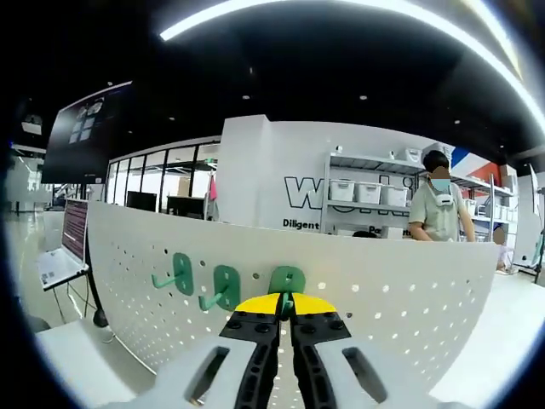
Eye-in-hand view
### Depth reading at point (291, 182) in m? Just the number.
2.65

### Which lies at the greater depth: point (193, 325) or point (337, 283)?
point (193, 325)

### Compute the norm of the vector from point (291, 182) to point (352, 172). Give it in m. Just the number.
0.91

